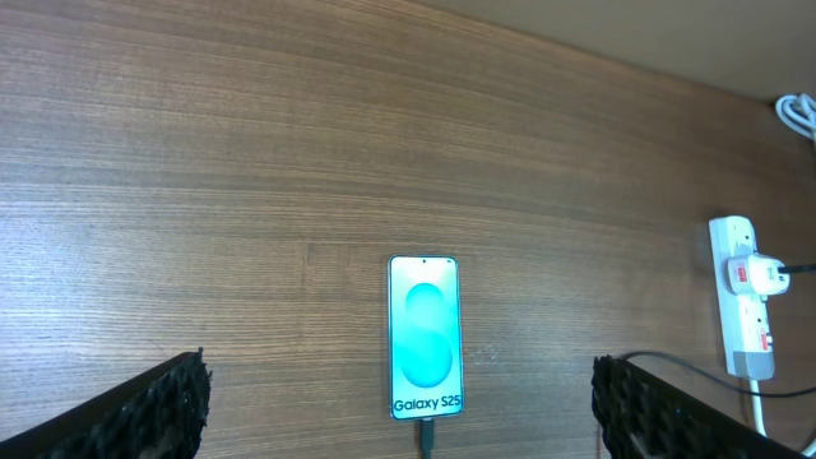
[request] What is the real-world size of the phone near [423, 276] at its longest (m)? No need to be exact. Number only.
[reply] 0.14
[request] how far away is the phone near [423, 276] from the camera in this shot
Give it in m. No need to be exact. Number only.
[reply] 0.39
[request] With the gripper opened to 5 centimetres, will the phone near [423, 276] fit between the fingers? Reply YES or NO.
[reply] NO
